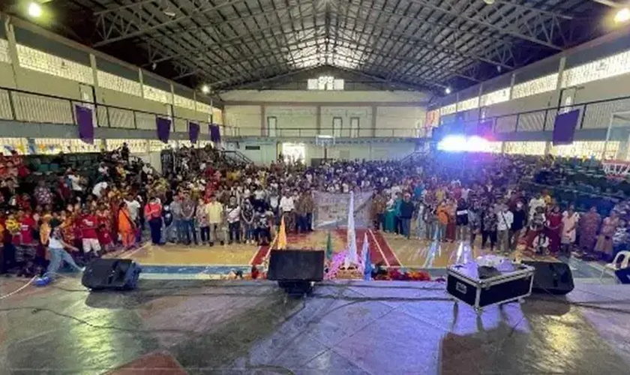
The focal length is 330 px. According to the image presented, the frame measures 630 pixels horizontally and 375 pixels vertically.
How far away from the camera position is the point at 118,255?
8.30 meters

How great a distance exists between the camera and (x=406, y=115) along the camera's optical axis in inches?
1216

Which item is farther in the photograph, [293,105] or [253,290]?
[293,105]

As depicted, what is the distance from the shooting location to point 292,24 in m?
18.3

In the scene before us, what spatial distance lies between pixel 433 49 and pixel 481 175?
8408 mm

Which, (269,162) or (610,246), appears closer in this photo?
(610,246)

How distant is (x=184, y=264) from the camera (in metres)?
7.93

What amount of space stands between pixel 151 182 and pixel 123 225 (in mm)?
4384

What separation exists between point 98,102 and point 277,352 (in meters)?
15.4

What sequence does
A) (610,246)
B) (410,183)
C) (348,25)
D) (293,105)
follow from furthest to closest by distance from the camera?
(293,105) → (348,25) → (410,183) → (610,246)

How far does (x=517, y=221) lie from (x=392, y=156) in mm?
22807

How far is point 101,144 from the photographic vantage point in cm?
1388

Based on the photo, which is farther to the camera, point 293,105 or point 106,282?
point 293,105

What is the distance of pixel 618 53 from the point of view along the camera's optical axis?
11297mm

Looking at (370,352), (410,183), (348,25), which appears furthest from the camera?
(348,25)

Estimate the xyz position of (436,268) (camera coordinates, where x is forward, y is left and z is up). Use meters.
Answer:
(7.75, -2.87, -1.93)

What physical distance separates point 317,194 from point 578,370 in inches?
341

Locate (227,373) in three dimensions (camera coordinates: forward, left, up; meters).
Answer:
(2.57, 0.69, -1.47)

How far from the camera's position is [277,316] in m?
3.41

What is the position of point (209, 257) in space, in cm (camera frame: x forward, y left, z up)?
(838, 270, -180)

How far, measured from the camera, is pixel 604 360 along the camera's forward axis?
2.79 m

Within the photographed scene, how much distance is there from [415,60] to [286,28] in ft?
30.7

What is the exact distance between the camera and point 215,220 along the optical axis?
9.13 metres
